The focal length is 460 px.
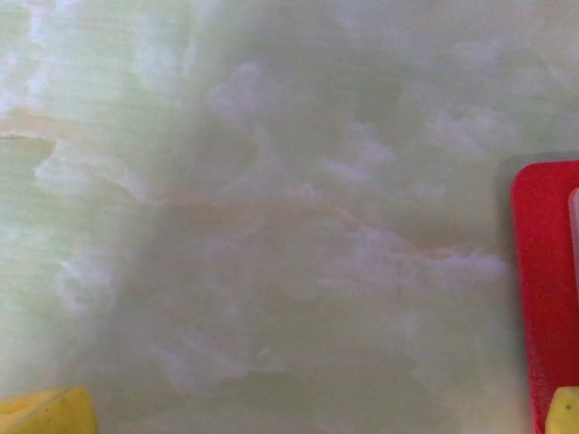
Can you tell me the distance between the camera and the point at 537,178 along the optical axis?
97 millimetres

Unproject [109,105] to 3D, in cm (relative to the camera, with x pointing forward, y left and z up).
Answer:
(10.4, 3.9, 2.4)

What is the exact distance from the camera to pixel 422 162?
10.1 cm

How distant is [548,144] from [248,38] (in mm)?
72

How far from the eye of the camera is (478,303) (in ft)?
0.318

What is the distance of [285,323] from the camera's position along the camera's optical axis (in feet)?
0.319

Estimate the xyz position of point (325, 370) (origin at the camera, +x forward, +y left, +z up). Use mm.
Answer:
(96, -8, -32)

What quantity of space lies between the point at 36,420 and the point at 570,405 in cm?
9.7

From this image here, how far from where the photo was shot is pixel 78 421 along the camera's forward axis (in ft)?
0.301

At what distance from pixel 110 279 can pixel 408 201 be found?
0.218 ft

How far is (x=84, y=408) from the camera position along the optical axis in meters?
0.094

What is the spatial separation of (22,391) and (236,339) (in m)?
0.046

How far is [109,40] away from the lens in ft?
0.348

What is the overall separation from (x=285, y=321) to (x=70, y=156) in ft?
0.193

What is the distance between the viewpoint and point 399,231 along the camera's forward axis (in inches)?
3.91

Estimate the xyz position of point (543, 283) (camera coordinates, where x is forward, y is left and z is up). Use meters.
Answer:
(0.093, -0.054, -0.014)

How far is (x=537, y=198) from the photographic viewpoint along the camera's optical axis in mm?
96

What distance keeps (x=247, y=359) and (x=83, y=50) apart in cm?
7.7
